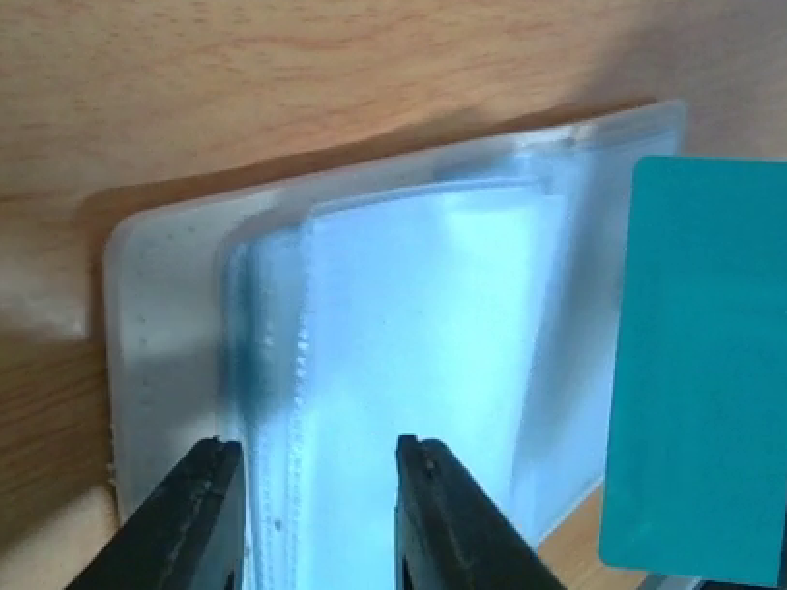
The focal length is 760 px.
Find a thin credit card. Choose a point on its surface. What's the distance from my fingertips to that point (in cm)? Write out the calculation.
Where the fingertips would meet: at (319, 481), depth ≈ 9.5 cm
Thin credit card: at (753, 430), depth ≈ 14.7 cm
Ahead = object depth - fingertip depth = 14.7 - 9.5 = 5.2 cm
Right of the fingertips ≈ 8.5 cm
Down from the fingertips ≈ 0.9 cm
Total distance = √(ahead² + right² + down²) = √(5.2² + 8.5² + 0.9²) = 10.0 cm
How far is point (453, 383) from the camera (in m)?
0.136
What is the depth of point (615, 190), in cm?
16.9
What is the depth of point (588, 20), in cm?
15.4
